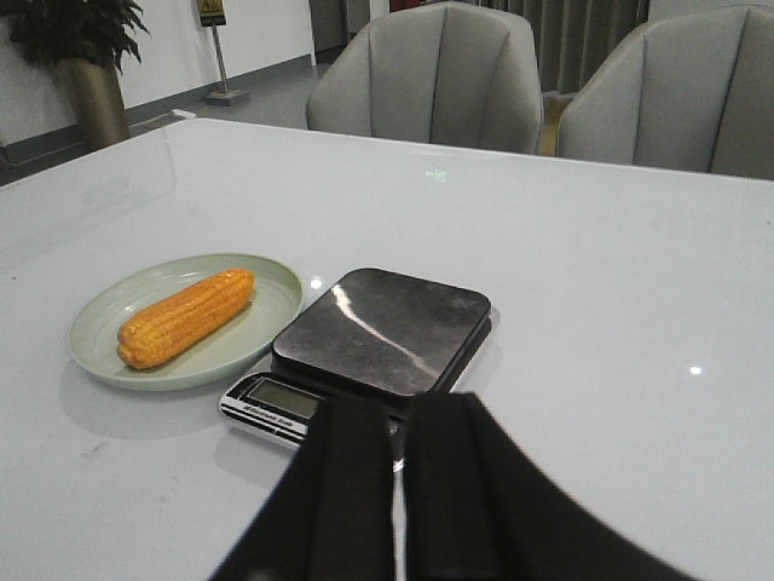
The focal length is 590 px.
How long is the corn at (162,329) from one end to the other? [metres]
0.126 metres
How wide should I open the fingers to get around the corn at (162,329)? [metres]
0.044 metres
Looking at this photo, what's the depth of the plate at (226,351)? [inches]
19.6 inches
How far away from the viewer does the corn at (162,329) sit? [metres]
0.476 metres
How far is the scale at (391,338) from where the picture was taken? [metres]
0.449 metres
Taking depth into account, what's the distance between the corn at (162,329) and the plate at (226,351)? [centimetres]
5.4 centimetres
